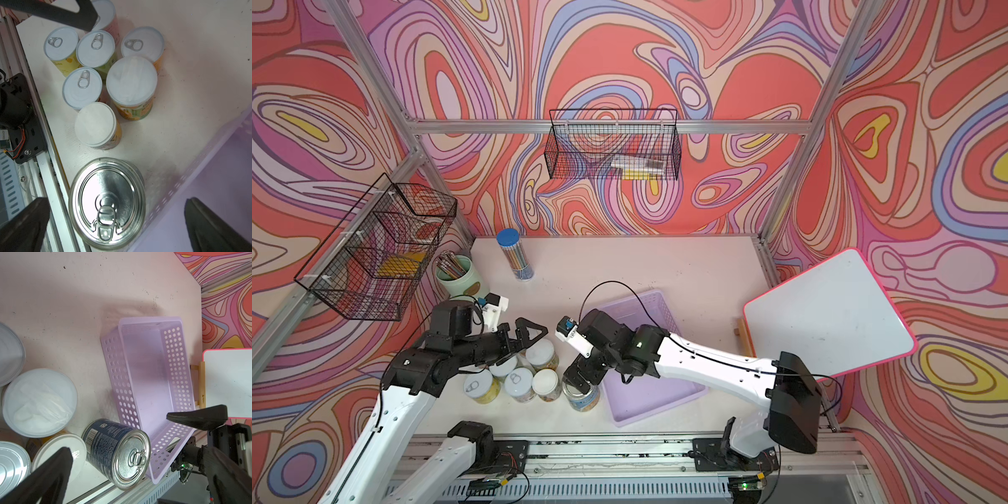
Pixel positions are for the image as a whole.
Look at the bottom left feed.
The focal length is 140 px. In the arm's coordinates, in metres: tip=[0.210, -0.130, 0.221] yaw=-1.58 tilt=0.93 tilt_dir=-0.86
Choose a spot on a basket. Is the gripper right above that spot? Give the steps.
Basket: pixel (120, 374)
Where the gripper would land: (68, 424)
Gap right in the image ≈ 0.109 m
Gap up in the image ≈ 0.070 m
Image right, in the arm's axes = (cos(yaw), sin(yaw)) = (cos(-1.58), sin(-1.58)) = (-0.009, -1.000)
Image up, in the arm's axes = (-sin(yaw), cos(yaw)) = (1.000, -0.009)
Move = gap right × image right + gap up × image up = 0.109 × (-0.009, -1.000) + 0.070 × (1.000, -0.009) = (0.069, -0.110) m
Goal = tip + move = (0.210, -0.130) + (0.069, -0.110) = (0.279, -0.240) m
Distance to move = √(0.069² + (-0.110)²) = 0.130 m
Lined up (within 0.02 m)? 0.130 ≥ 0.02, so no
